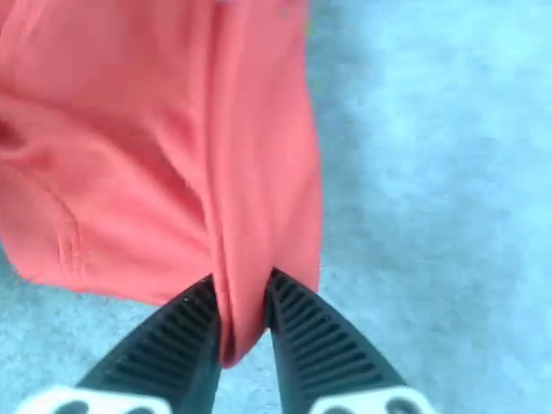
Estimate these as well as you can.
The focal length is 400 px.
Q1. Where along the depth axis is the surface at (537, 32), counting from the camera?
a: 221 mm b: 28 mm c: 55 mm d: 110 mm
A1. a

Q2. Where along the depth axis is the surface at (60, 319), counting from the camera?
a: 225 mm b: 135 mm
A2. a

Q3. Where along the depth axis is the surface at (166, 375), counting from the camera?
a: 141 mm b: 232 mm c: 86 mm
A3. c

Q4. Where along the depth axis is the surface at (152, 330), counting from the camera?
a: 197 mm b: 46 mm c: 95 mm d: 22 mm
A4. c

